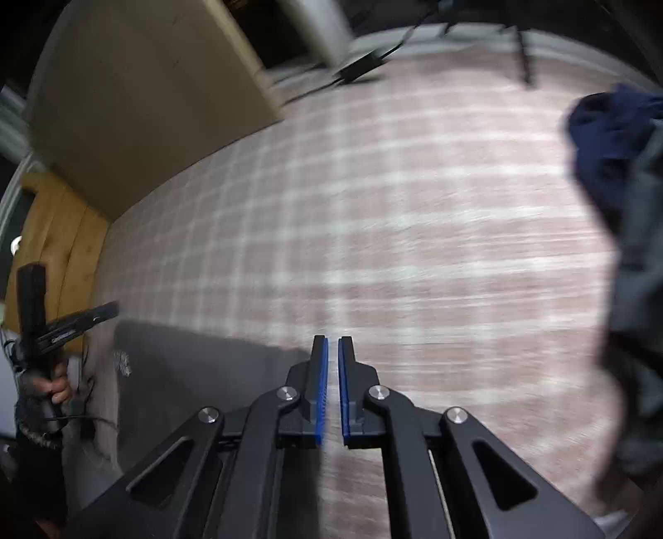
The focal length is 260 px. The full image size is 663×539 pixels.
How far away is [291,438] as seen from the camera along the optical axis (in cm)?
6.3

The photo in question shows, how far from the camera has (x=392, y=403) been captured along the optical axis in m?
0.070

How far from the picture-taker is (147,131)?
270mm

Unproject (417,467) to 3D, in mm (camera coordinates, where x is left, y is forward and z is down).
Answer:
(-20, 44, 44)

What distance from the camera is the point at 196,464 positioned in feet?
0.142

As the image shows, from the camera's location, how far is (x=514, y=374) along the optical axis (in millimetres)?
116

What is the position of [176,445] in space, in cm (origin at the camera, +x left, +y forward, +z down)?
(4.3, 4.9, 4.7)

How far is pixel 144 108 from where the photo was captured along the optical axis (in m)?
0.234

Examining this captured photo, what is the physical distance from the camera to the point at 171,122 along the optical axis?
264mm

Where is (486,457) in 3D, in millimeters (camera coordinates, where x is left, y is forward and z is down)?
(-42, 47, 49)

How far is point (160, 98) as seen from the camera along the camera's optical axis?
0.226m

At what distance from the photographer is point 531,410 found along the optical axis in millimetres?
101
